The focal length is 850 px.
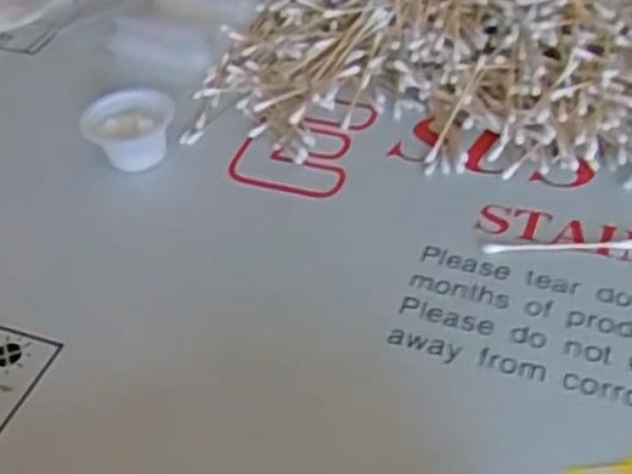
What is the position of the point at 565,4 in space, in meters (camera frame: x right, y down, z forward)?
(0.136, -0.127, 0.470)

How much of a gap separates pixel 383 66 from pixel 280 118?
0.240 ft

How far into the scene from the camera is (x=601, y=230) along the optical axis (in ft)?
1.440

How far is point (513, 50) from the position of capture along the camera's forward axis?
48.8 cm

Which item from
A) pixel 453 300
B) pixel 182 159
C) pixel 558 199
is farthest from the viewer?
pixel 182 159

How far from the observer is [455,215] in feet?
1.495

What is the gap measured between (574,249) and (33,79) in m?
0.379

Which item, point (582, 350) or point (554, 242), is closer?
point (582, 350)

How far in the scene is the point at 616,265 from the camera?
16.59 inches

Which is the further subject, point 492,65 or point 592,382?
point 492,65

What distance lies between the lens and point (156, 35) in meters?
0.553

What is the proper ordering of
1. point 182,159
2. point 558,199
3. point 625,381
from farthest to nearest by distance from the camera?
point 182,159, point 558,199, point 625,381

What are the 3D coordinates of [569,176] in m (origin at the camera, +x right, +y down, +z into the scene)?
(0.137, -0.033, 0.466)

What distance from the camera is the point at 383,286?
1.429 feet

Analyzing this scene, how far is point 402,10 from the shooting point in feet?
1.738

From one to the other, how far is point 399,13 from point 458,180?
123mm

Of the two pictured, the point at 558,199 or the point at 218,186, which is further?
the point at 218,186

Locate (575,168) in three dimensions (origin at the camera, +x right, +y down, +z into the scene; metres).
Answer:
(0.140, -0.037, 0.465)

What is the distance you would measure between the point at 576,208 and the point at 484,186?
0.163 ft

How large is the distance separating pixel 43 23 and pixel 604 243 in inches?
17.32

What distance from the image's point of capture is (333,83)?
0.524 meters

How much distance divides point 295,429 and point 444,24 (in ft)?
0.831

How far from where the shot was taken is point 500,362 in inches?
15.22
